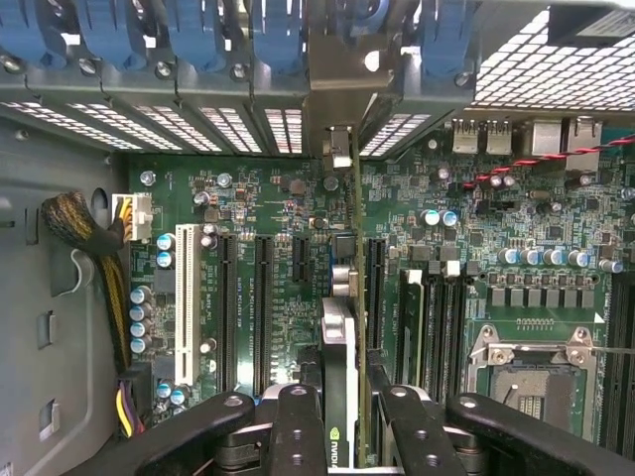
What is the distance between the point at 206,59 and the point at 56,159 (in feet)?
0.338

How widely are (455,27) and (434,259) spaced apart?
144 mm

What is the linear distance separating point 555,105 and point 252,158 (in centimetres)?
14.9

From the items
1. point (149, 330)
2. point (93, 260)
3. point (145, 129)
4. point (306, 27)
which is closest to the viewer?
point (306, 27)

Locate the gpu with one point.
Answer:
(337, 337)

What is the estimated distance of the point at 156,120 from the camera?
5.38 inches

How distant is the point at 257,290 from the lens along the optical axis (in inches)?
8.52

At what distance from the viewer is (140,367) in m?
0.210

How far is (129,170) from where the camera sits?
0.697ft

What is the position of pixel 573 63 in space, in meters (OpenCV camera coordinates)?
(0.087, -0.061, 0.131)

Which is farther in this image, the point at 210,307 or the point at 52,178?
the point at 210,307

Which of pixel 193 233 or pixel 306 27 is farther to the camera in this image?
pixel 193 233

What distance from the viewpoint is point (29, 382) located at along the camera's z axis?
0.149 meters

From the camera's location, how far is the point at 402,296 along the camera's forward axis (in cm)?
21.5

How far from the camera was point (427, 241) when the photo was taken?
219 mm

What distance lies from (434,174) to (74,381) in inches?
8.17

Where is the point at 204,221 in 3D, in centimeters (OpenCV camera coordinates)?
(-6.1, -1.2, 21.5)

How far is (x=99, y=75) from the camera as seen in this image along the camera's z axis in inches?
4.09
